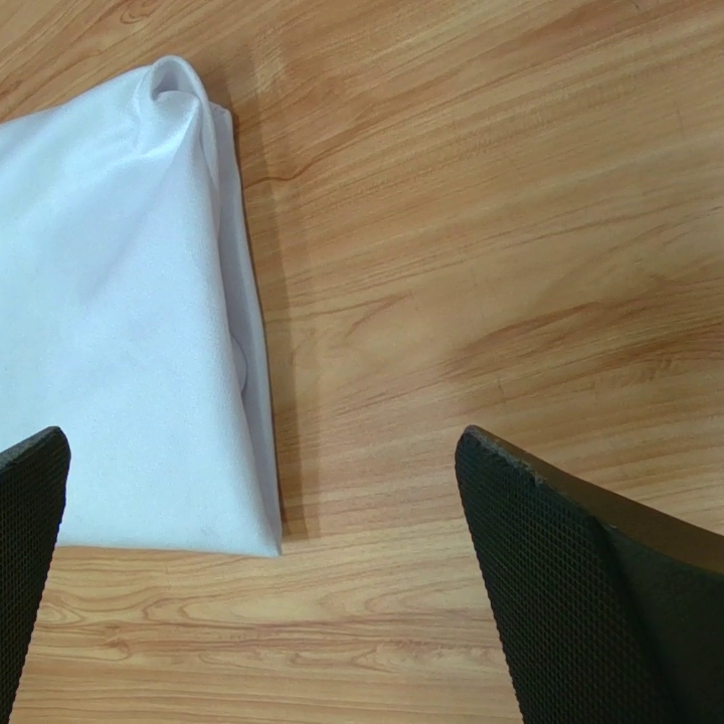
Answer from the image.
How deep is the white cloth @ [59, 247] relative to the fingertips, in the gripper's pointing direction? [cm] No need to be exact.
15
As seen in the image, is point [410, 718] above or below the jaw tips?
below
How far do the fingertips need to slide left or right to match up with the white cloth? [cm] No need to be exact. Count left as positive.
+10
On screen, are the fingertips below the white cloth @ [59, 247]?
yes
